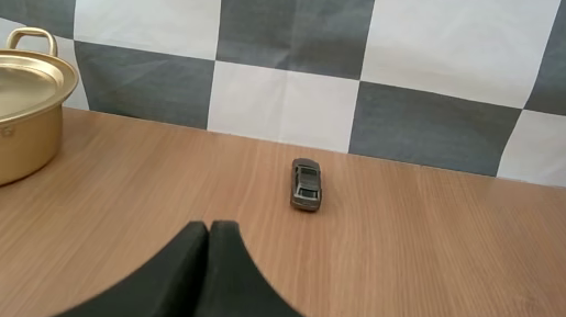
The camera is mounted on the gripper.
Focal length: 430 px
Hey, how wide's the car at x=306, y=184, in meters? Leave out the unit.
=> 0.025
